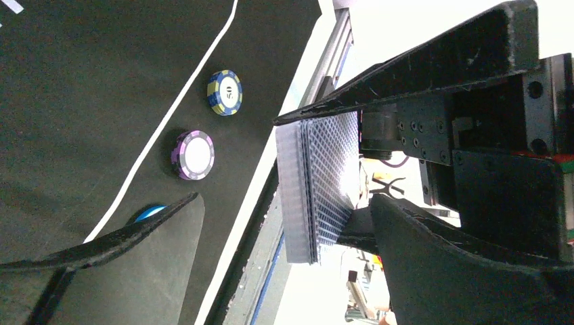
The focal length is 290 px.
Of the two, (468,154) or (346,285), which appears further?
(346,285)

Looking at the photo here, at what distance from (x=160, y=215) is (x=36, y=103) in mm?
98

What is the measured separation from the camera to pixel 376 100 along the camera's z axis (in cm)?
13.1

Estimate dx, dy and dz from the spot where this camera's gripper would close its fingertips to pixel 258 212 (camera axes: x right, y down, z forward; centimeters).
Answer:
(-3.4, 4.2, 20.3)

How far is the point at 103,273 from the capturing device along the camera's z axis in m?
0.071

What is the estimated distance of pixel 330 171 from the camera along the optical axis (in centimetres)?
14.1

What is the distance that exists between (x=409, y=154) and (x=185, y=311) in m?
0.219

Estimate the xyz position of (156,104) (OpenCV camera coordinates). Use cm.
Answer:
(-9.5, -4.2, 20.8)

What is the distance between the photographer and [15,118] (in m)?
0.136

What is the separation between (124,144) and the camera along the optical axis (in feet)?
0.615

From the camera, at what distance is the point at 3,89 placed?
0.132 meters

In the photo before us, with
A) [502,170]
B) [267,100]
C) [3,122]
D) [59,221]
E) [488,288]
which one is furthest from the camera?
[267,100]

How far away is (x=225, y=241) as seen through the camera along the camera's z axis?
0.954ft

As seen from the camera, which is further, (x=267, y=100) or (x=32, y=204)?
(x=267, y=100)

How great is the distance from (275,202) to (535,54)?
0.320 m

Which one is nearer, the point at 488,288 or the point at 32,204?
the point at 488,288

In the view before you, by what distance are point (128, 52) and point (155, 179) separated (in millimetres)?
87

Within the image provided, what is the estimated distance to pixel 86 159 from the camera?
6.54 inches

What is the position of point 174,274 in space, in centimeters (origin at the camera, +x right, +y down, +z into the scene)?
(-4.4, 4.3, 11.2)

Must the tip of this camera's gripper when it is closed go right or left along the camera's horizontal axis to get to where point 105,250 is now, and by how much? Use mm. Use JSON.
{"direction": "left", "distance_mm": 46}

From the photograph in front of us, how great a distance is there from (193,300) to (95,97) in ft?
0.600

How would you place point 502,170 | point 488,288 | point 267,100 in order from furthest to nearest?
point 267,100 > point 502,170 > point 488,288

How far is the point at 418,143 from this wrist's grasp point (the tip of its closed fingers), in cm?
8.5

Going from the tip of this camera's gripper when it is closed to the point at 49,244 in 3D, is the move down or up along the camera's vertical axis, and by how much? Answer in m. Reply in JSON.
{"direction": "down", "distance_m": 0.025}

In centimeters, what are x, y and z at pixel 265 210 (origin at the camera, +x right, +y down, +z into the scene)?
(-2.9, 5.8, 36.1)

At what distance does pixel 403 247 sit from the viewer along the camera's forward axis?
10.5 centimetres

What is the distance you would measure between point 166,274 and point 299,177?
0.200 feet
